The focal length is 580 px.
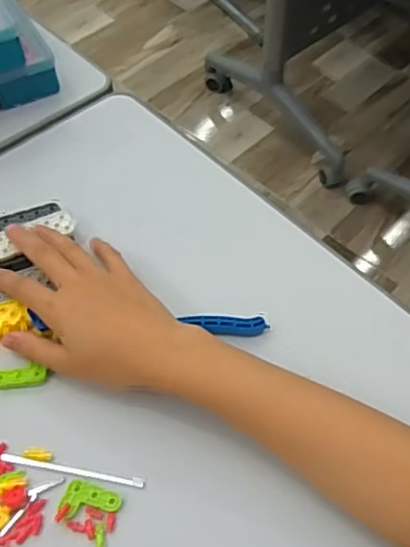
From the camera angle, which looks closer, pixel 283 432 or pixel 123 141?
pixel 283 432

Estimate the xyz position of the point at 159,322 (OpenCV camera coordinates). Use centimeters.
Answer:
(-2.9, 3.4, 41.7)

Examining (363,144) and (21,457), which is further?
(363,144)

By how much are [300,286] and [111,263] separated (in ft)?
0.509

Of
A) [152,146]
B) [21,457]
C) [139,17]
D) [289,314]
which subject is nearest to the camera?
[21,457]

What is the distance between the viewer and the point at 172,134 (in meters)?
0.577

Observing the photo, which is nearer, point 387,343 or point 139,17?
point 387,343

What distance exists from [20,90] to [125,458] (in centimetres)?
38.1

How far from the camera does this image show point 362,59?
1.610 meters

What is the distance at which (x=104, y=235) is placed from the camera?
0.527m

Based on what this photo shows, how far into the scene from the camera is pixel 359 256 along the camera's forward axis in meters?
1.269

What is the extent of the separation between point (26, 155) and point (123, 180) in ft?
0.333

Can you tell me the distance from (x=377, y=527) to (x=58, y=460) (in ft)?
0.725

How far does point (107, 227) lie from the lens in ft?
1.746

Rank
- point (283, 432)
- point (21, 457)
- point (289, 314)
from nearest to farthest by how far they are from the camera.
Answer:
point (283, 432)
point (21, 457)
point (289, 314)

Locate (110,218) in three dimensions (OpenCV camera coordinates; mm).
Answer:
(-81, -50, 537)

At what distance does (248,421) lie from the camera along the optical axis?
390 mm

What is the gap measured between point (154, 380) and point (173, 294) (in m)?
0.100

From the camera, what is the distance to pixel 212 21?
176.2 cm

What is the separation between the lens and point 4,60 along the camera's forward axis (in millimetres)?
569

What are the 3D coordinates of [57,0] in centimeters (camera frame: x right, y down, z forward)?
(-41.7, -80.1, 176.6)

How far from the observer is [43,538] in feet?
1.316
